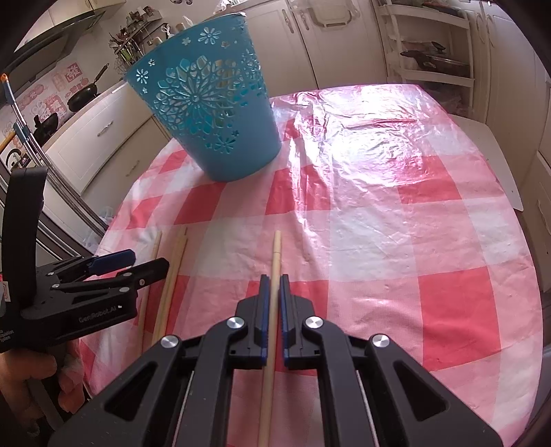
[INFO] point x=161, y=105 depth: 14 centimetres
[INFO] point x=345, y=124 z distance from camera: 22 centimetres
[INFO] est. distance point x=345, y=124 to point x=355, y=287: 19 centimetres
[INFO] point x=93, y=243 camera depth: 64 centimetres
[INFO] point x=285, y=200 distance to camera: 18 centimetres
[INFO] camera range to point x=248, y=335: 8 centimetres
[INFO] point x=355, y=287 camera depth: 11 centimetres
